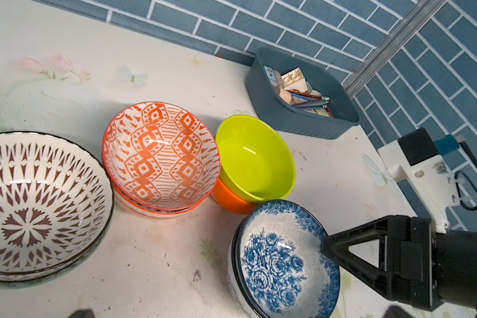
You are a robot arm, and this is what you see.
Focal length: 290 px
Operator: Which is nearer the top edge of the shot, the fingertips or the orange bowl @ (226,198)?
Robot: the orange bowl @ (226,198)
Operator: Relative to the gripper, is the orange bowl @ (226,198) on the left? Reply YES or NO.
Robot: YES
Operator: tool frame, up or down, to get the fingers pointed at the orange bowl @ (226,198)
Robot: down
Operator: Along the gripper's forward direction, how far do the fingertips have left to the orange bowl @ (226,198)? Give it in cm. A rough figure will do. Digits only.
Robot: 22
